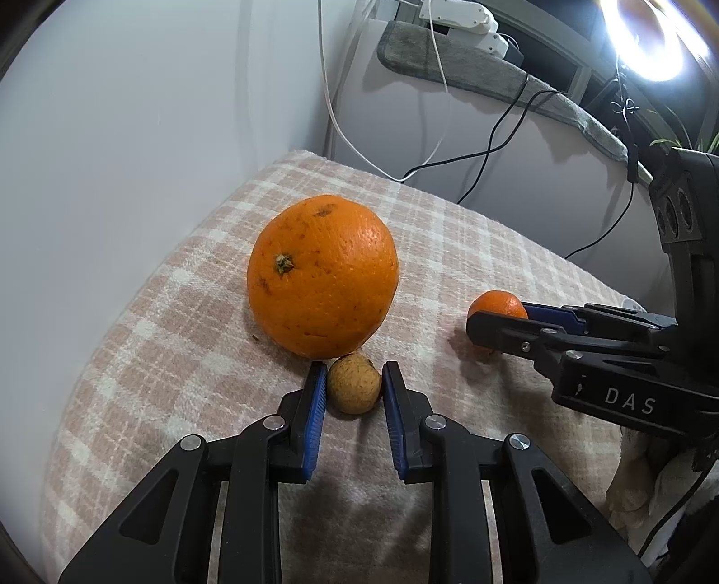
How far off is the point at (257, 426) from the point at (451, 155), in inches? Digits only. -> 17.3
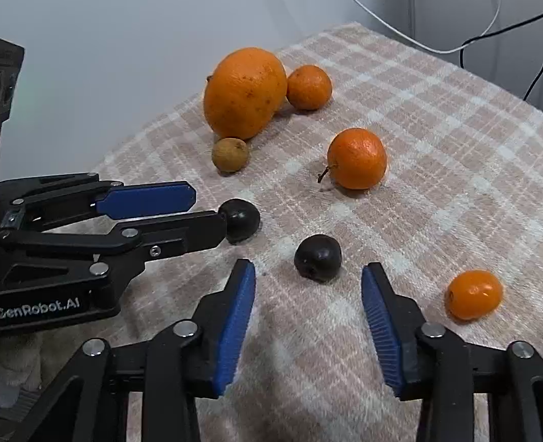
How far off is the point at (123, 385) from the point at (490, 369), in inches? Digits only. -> 3.9
